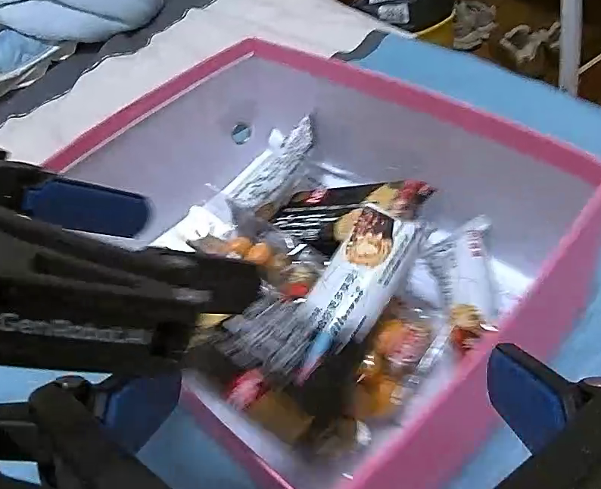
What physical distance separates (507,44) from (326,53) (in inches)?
34.82

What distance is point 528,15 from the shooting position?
4.662 feet

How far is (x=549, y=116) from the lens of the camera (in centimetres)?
43.9

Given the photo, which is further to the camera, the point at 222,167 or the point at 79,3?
the point at 79,3

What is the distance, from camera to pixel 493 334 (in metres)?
0.19

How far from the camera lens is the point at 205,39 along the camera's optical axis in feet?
2.38

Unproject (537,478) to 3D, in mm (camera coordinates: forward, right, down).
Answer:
(62, 29, 30)

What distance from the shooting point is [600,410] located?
7.7 centimetres

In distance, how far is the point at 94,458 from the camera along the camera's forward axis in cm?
6.9

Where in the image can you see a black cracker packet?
[264,352]

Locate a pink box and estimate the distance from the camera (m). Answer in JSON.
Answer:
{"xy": [559, 262], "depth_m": 0.214}

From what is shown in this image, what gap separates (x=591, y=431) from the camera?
0.07 metres

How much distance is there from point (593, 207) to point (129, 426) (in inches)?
8.08

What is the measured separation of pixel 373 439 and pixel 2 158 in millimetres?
216

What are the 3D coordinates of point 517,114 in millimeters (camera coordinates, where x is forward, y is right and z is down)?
(450, 186, -112)

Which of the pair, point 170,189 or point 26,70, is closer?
point 170,189

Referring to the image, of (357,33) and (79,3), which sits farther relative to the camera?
(79,3)

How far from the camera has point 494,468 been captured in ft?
0.83

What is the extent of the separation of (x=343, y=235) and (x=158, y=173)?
15.6 cm
